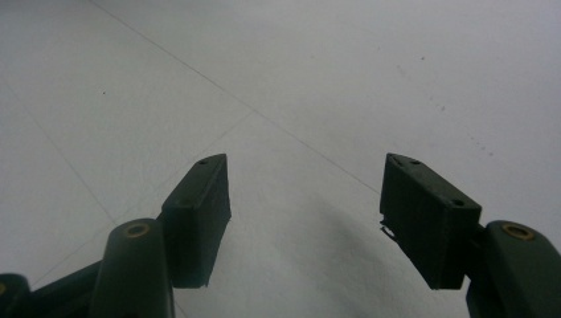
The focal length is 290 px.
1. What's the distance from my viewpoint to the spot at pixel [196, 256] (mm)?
69 mm
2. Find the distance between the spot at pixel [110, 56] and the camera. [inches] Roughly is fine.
8 in
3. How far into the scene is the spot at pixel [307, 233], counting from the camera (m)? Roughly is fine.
0.13 m
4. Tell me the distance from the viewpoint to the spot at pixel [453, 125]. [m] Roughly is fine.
0.16 m
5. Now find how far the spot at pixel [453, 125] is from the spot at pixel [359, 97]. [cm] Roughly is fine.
5 cm
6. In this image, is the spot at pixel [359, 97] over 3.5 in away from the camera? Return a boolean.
true
